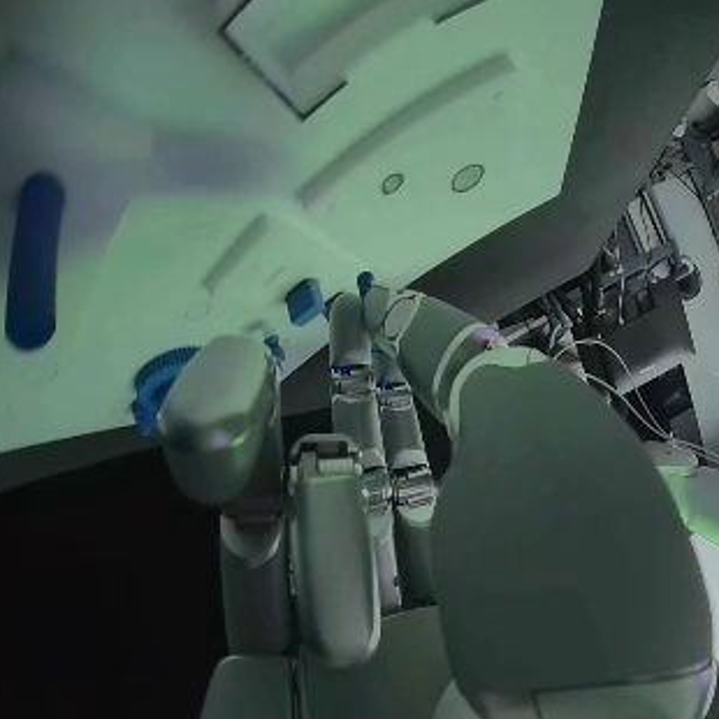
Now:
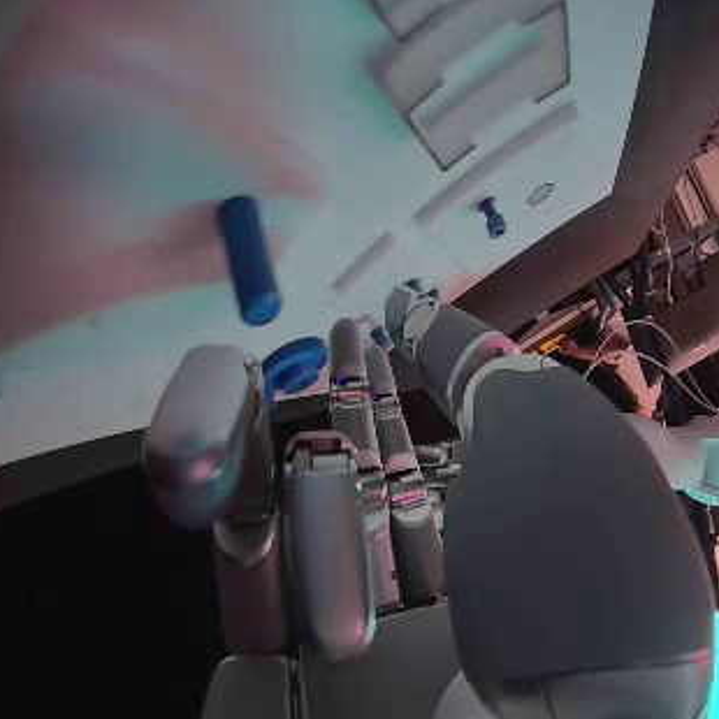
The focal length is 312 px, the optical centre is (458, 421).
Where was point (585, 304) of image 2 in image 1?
[535, 322]
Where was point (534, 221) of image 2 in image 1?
[464, 215]
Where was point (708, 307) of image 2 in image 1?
[658, 329]
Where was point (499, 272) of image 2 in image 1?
[427, 277]
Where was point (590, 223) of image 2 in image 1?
[535, 229]
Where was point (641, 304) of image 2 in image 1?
[591, 324]
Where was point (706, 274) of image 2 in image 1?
[657, 297]
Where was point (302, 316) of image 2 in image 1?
[169, 321]
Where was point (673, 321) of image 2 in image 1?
[623, 341]
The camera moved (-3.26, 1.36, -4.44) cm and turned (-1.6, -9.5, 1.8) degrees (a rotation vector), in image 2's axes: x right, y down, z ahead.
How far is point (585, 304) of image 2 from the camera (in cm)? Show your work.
Same point in image 1: (535, 322)
Lens distortion: too large to triangulate
Depth by eye ≈ 153.1 cm
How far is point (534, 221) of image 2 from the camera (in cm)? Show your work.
Same point in image 1: (464, 215)
Lens distortion: too large to triangulate
Depth by eye ≈ 25.0 cm
